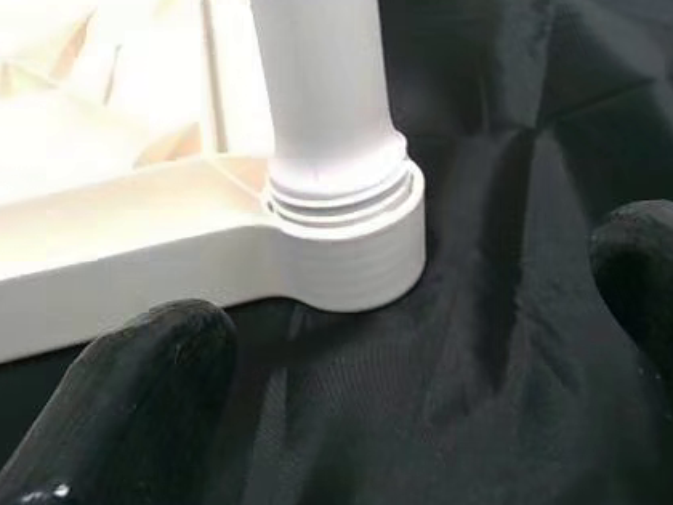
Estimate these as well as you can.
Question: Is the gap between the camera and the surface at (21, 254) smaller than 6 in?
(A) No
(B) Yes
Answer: A

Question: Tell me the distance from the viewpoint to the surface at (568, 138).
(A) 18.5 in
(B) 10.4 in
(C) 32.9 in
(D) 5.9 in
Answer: B

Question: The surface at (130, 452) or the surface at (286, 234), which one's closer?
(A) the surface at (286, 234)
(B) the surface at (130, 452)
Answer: B

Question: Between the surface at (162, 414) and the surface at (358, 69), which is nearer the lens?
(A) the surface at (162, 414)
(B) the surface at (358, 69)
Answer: A

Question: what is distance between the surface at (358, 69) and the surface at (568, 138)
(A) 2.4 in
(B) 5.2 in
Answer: B

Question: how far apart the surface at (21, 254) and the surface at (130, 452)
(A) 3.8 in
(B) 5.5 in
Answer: B

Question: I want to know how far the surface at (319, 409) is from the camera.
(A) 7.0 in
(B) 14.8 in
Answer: A

